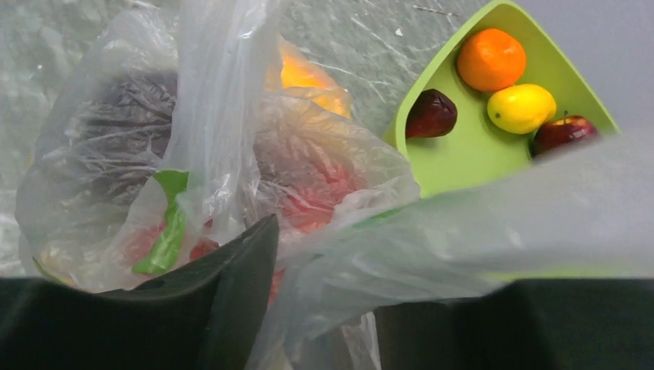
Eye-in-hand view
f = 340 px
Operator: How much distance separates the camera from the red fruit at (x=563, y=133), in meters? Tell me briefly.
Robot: The red fruit at (x=563, y=133) sits 0.420 m from the camera.
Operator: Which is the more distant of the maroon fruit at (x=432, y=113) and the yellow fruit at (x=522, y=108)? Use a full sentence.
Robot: Of the pair the maroon fruit at (x=432, y=113) and the yellow fruit at (x=522, y=108), the one farther out is the yellow fruit.
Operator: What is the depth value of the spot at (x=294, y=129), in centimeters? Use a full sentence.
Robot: From where the picture was taken, the spot at (x=294, y=129) is about 19.2 cm away.
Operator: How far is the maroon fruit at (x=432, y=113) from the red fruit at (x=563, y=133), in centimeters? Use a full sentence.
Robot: Taking depth into account, the maroon fruit at (x=432, y=113) and the red fruit at (x=563, y=133) are 21.4 cm apart.
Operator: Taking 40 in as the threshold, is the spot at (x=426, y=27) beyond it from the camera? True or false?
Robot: false
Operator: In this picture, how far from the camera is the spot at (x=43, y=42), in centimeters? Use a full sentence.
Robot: From where the picture was taken, the spot at (x=43, y=42) is about 22.5 cm away.
